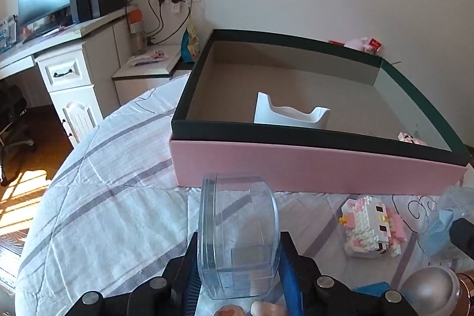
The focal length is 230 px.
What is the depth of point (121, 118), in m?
0.22
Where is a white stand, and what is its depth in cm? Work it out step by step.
Pixel: (291, 113)
Edge pixels: (255, 107), (328, 119)
Size in the image = sqrt((328 - 255)^2 + (119 - 107)^2) = 74 px
Actual size: about 5.2 cm
Depth = focal length * actual size / size in the image = 230 * 5.2 / 74 = 16.2 cm
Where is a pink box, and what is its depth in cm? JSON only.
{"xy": [301, 166], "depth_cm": 15.6}
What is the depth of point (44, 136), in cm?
125.1
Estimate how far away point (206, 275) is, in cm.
9.4
